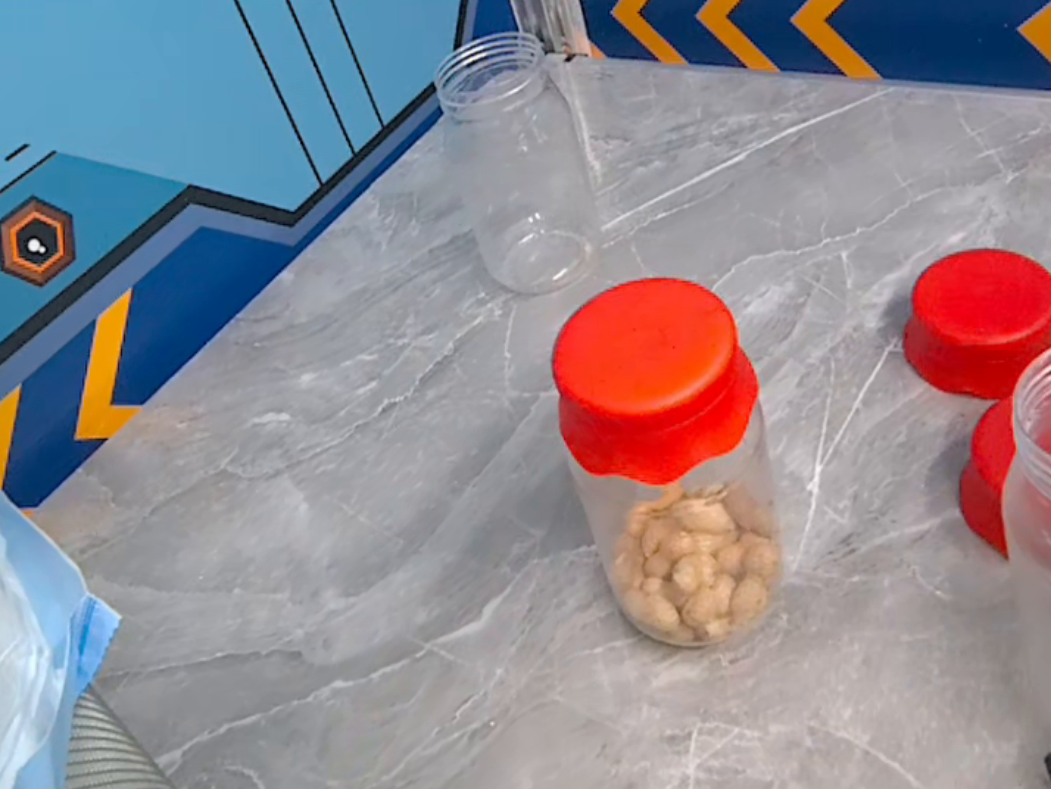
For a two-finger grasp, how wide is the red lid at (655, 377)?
0.064 m wide.

